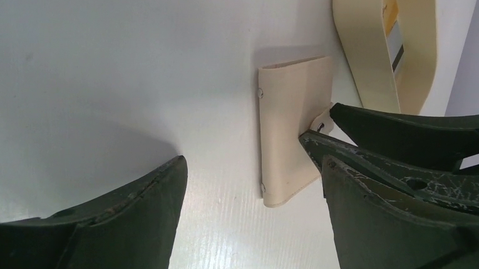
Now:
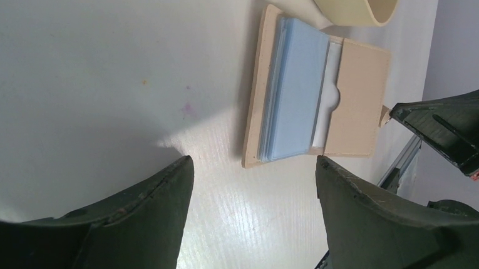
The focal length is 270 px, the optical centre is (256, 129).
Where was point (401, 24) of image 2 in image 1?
hidden
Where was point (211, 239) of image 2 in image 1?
[254, 260]
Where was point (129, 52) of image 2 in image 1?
[260, 112]
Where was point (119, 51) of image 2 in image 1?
[255, 111]
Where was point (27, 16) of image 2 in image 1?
[228, 85]
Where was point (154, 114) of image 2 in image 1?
[257, 153]
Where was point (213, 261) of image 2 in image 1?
out of view
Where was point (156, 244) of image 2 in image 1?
on the gripper
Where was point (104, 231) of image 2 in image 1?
on the gripper
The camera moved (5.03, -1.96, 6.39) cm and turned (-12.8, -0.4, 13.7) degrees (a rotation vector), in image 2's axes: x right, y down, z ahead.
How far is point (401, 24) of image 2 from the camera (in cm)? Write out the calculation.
In image 1: hidden, so can't triangulate
Depth by eye: about 37.2 cm
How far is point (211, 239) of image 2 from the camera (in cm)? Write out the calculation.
In image 1: (254, 260)
Lens distortion: small
With the camera's turn undone = (254, 260) rotated by (12.8, 0.4, -13.7) degrees = (278, 189)
Shift in x = 278 - 211 = 67 px
Pixels from centre = 278 - 256 = 22 px
Depth = (focal length * move right - pixels from centre * move ahead) / shift = (270 * 5.03 - 22 * 6.39) / 67 = (1358.1 - 140.58) / 67 = 1217.52 / 67 = 18.2 cm
